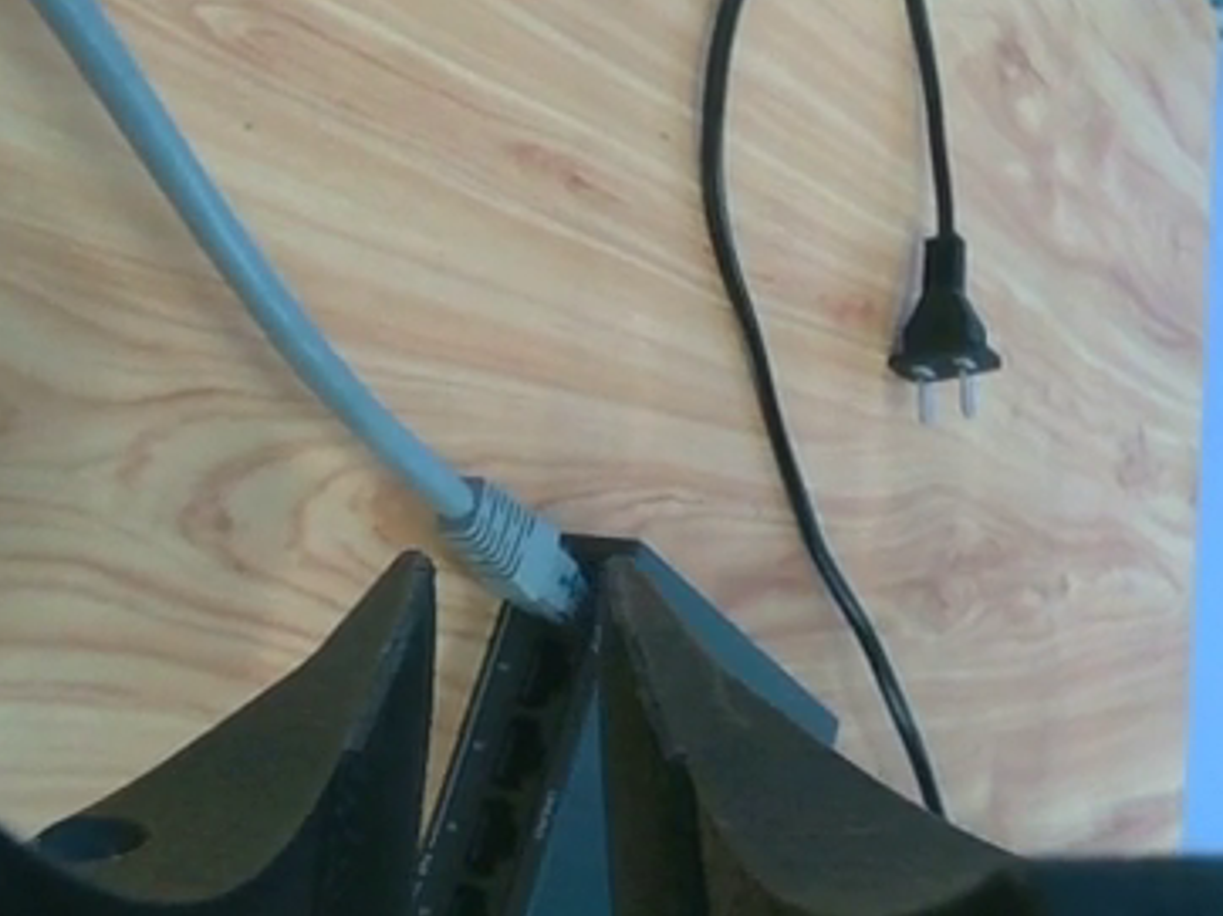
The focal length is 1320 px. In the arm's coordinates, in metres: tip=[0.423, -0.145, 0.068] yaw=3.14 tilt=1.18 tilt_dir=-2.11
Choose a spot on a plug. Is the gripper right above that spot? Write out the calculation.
Plug: at (494, 528)
Spot straight below the gripper: (185, 575)
Offset right in the image ≈ 0.049 m
Offset up in the image ≈ 0.006 m
Image right, in the arm's axes = (cos(yaw), sin(yaw)) = (cos(3.14), sin(3.14)) = (-1.000, 0.002)
Image up, in the arm's axes = (-sin(yaw), cos(yaw)) = (-0.002, -1.000)
Move = offset right * image right + offset up * image up = 0.049 * (-1.000, 0.002) + 0.006 * (-0.002, -1.000) = (-0.049, -0.006) m
Goal = tip + move = (0.423, -0.145) + (-0.049, -0.006) = (0.374, -0.151) m
Length of the move = sqrt((-0.049)^2 + (-0.006)^2) = 0.049 m
Lined up (within 0.02 m)? 0.049 >= 0.02, so no
